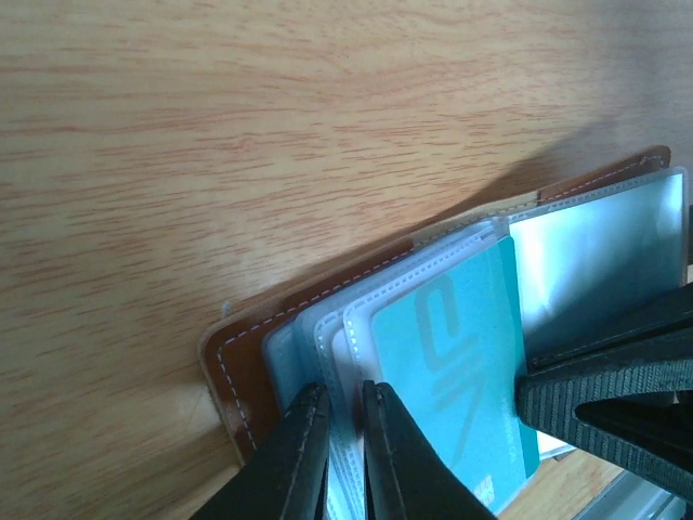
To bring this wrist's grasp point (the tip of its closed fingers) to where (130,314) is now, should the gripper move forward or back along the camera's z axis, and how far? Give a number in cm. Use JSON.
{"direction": "back", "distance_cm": 1.8}

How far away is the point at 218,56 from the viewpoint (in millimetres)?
79

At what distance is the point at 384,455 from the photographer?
0.07m

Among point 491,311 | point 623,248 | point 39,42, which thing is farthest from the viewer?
point 623,248

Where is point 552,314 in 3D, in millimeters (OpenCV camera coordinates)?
(66, 18, 132)

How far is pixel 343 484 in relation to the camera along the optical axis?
0.10 metres

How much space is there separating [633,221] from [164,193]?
141 mm

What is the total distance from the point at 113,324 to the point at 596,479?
0.726ft

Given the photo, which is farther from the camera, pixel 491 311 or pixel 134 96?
pixel 491 311

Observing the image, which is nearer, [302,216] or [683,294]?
[302,216]

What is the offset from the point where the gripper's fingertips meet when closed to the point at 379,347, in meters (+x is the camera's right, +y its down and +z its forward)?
(0.008, -0.014, 0.000)

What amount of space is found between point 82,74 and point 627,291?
16.3cm

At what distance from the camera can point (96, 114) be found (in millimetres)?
70

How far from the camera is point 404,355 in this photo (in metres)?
0.10

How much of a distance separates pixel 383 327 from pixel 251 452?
40mm

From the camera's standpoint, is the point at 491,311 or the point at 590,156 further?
the point at 590,156

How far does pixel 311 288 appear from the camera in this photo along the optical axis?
0.316ft

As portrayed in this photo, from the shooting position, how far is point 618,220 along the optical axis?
0.439 feet

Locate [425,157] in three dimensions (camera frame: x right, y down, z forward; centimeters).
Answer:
(2.1, -2.6, 11.0)

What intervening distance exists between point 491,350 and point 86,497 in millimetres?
100

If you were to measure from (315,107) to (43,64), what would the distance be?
1.90 inches

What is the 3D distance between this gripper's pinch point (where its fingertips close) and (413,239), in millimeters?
45

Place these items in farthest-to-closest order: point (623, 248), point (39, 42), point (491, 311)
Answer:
point (623, 248) > point (491, 311) > point (39, 42)

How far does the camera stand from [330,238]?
98 mm

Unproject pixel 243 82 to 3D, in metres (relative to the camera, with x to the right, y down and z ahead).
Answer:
(-0.019, -0.034, 0.082)

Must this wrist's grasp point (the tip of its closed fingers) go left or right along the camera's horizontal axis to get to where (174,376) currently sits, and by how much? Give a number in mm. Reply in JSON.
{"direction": "left", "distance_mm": 34}

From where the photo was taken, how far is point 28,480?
0.236 ft
